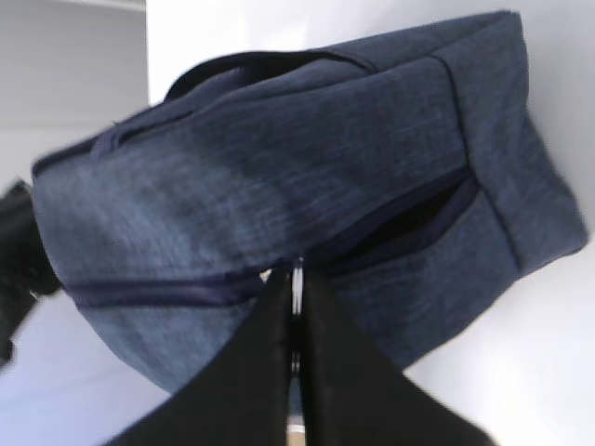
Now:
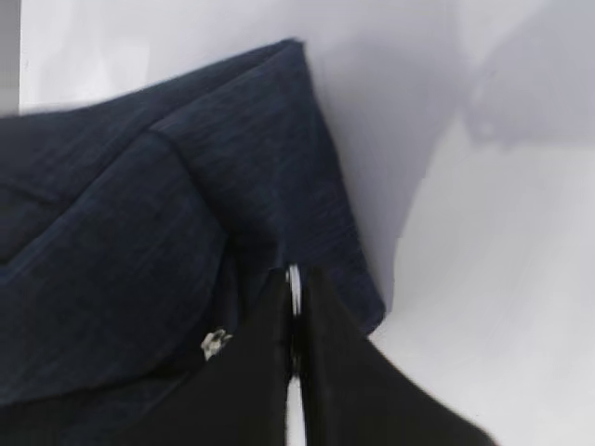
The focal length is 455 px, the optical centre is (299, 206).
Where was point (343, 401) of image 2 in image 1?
on the gripper
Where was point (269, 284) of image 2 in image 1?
on the gripper
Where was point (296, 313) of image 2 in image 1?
on the gripper
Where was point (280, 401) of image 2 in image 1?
on the gripper
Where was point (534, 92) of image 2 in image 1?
out of view
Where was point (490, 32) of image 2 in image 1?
out of view
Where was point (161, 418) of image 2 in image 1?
on the gripper
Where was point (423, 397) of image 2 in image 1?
on the gripper
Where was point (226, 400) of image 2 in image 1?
on the gripper
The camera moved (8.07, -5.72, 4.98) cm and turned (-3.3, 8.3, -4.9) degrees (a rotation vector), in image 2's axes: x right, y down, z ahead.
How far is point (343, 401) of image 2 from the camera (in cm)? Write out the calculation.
In image 1: it moves with the camera, so can't triangulate
Depth by eye ≈ 6.5 cm
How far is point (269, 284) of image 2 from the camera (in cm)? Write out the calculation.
In image 1: it moves with the camera, so can't triangulate
Depth by eye ≈ 10.6 cm
